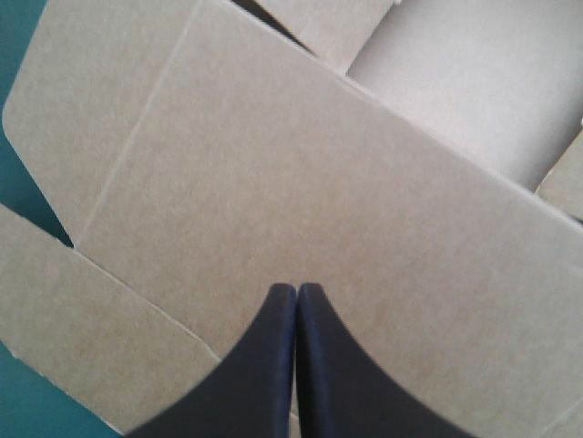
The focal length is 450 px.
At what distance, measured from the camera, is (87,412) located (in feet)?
1.02

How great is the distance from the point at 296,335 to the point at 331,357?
19mm

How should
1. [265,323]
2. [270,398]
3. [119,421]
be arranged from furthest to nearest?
[119,421] > [265,323] > [270,398]

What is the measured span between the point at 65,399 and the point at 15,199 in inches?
5.73

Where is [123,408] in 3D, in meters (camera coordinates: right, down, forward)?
(-0.111, 0.139, 0.301)

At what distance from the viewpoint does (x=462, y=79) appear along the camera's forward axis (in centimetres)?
31.7

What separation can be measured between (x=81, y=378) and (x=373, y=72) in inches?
11.44

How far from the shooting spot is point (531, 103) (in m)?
0.31

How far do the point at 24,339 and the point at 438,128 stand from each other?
12.60 inches

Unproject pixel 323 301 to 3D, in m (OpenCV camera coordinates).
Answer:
(0.008, 0.024, 0.105)

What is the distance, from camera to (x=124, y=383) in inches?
11.84

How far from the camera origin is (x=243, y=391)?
7.1cm

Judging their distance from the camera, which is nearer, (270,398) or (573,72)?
(270,398)

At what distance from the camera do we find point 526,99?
1.021ft

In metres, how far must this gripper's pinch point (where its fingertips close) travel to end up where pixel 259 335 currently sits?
0.03

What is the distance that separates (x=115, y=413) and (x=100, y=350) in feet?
0.14

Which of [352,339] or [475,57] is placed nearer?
[352,339]

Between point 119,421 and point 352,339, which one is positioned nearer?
point 352,339

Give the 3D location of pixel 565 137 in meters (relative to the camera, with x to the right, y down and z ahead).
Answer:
(0.186, -0.041, 0.307)

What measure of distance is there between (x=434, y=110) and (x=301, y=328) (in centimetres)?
25.7

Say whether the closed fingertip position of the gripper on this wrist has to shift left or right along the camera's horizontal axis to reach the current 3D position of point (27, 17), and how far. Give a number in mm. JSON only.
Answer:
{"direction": "left", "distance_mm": 200}

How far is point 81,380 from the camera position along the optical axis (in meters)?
0.30

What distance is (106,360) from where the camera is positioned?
30.2 centimetres

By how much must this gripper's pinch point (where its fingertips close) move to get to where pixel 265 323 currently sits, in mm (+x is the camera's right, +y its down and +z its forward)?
(-7, -6, -28)

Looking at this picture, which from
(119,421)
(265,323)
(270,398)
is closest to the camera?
(270,398)

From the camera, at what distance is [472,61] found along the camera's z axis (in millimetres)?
318

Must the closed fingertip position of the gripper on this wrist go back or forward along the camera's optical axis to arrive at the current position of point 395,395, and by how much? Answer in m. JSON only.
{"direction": "back", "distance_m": 0.051}
